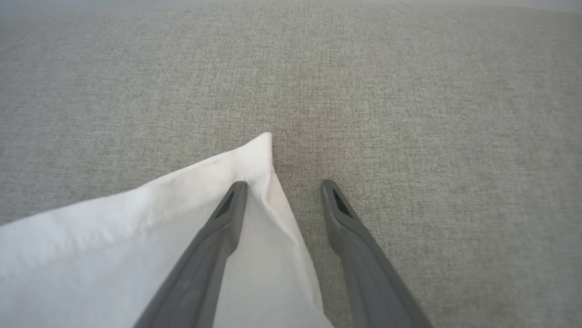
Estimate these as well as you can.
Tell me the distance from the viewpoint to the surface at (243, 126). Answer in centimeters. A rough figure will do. 11
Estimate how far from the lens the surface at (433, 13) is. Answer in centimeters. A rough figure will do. 13
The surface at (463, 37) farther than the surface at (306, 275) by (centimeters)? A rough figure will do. 3
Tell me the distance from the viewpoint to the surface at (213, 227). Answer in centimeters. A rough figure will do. 8
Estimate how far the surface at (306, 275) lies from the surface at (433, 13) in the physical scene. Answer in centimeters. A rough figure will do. 16
